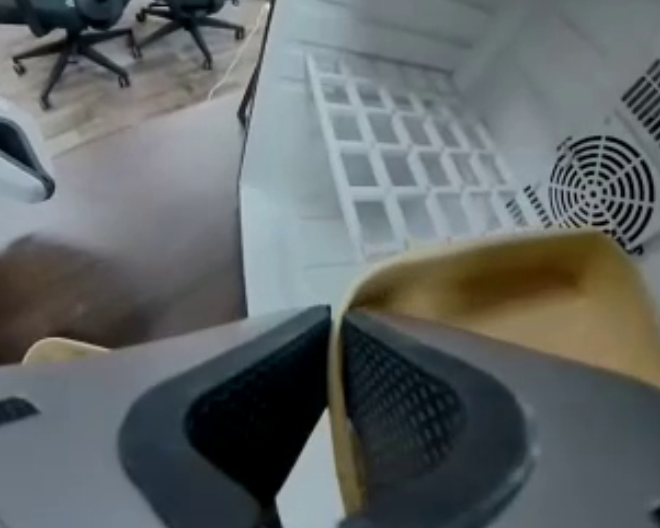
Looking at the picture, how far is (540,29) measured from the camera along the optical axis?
197 mm

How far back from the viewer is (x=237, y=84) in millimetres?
1533

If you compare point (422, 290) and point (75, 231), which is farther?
point (75, 231)

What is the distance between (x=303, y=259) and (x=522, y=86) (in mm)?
295

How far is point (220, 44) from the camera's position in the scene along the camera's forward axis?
62.82 inches

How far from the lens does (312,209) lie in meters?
0.423

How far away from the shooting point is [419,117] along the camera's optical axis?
0.235 meters

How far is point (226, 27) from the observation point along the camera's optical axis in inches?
61.99

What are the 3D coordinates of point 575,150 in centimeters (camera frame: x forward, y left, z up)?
(19.9, -18.1, 7.1)

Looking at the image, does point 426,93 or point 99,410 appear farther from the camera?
point 426,93

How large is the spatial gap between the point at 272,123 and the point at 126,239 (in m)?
0.247

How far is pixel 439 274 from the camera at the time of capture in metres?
0.138

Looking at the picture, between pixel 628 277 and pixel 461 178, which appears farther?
pixel 461 178

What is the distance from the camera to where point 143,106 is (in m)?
1.310

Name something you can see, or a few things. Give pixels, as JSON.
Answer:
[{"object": "wire shelf", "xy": [402, 174]}]

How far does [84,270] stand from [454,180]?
1.368 ft

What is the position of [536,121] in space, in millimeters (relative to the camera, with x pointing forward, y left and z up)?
(227, -172, 107)

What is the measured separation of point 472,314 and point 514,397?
91 mm
